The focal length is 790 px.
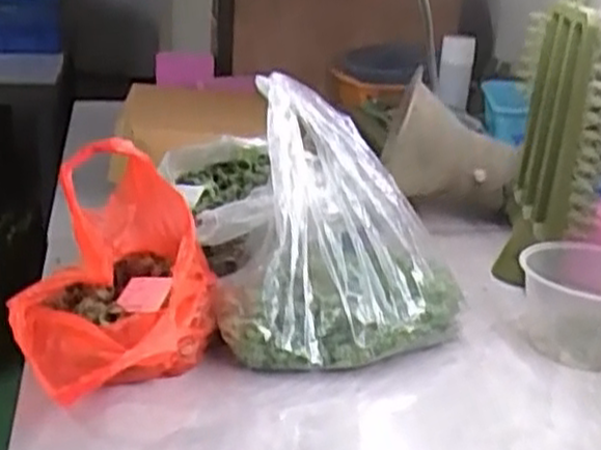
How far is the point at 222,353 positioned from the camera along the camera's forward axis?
0.778m

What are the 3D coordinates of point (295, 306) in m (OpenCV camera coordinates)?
(-0.005, 0.077, 0.747)

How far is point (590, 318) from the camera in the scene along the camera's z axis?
0.801 meters

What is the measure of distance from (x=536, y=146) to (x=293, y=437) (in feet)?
1.682

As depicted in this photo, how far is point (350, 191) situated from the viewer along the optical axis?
2.634 feet

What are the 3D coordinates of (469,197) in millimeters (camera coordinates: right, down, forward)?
(240, -39, 1119)

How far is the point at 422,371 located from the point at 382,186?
0.197 meters

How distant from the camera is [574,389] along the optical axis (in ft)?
2.446

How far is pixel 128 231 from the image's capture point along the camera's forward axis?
0.798m

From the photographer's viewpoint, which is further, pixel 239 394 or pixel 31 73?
pixel 31 73

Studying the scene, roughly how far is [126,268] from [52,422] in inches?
8.23

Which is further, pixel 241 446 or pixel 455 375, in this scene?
pixel 455 375

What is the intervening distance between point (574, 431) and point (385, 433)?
166 millimetres

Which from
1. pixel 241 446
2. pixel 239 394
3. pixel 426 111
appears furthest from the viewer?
pixel 426 111

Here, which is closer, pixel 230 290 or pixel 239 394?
pixel 239 394

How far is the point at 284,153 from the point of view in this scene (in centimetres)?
80.3

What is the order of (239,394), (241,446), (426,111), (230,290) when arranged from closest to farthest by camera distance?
(241,446), (239,394), (230,290), (426,111)

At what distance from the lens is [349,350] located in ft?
2.402

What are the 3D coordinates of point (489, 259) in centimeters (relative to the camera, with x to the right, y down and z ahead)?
(24.7, 4.5, 103.1)

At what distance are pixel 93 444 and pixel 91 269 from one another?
190 millimetres

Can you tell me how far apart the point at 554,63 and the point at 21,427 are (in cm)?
68.4

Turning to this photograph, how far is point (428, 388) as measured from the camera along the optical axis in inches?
29.01

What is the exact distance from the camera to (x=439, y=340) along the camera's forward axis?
2.586ft
